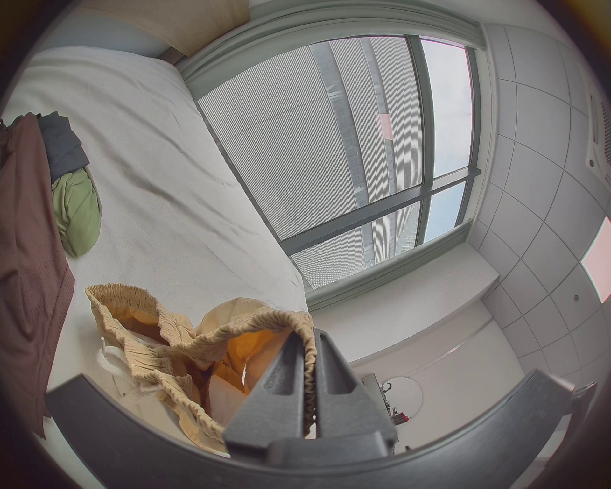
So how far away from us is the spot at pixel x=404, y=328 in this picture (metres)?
1.69
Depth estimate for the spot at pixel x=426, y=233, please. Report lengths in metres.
1.95
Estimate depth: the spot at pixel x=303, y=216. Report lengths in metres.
1.46
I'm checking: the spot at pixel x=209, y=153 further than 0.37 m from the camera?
yes
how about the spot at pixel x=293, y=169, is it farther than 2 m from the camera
no
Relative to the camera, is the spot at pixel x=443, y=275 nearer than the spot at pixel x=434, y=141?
no
